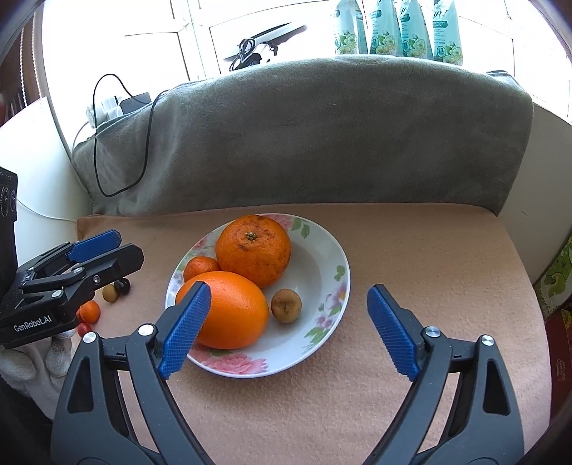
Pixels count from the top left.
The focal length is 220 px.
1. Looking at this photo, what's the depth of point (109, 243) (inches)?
~6.3 inches
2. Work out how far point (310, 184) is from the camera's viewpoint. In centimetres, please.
~26.2 centimetres
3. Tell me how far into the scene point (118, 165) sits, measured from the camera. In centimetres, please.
~27.7 centimetres
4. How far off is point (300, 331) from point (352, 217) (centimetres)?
~15.1 centimetres
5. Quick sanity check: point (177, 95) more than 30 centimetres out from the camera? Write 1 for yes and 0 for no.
0
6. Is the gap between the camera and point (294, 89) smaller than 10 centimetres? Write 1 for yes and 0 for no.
0
